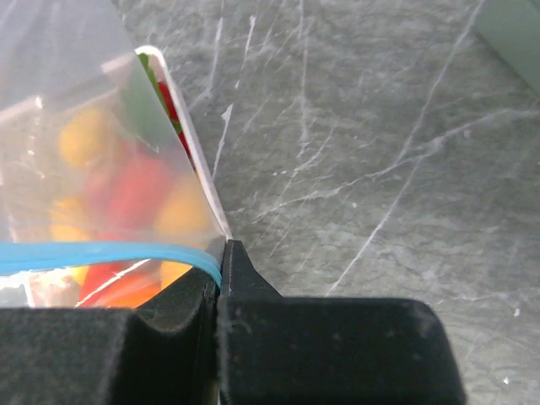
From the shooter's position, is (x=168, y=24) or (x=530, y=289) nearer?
(x=530, y=289)

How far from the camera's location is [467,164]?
1.315ft

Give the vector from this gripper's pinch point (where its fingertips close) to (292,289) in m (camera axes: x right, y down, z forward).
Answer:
(0.041, 0.077, 0.255)

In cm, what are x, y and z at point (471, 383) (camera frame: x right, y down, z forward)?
(20.0, 18.0, 37.9)

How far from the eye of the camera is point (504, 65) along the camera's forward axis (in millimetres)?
407

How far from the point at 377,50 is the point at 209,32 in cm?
20.0

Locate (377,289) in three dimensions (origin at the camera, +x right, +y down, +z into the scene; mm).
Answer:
(112, 92, 396)

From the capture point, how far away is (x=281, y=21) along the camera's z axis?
1.431 ft

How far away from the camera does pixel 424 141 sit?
40.7 centimetres

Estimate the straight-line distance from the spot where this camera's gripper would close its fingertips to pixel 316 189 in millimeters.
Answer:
275

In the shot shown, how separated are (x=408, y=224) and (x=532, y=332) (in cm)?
15.5

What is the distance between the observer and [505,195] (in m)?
0.39

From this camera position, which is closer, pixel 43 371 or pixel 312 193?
pixel 43 371

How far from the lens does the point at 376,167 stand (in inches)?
16.10

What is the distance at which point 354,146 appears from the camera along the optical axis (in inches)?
16.28

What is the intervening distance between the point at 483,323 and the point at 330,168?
22.0 centimetres

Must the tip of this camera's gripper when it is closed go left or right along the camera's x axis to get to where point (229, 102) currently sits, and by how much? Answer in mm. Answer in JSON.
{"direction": "left", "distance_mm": 32}

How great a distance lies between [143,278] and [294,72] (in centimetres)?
28.2

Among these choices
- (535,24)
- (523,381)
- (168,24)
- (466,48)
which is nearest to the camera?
(535,24)

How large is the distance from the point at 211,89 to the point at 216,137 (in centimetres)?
5.9

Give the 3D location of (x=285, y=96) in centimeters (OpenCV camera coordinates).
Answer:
(1.7, -12.3, 42.6)

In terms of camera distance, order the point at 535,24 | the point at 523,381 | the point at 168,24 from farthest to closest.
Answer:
the point at 168,24 > the point at 523,381 > the point at 535,24

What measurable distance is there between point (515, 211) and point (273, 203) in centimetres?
24.8

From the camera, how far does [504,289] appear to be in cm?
38.5

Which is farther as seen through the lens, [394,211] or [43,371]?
[394,211]

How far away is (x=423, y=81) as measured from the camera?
41.4 cm

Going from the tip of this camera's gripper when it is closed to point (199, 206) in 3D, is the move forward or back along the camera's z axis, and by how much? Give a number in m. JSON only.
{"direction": "forward", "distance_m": 0.254}
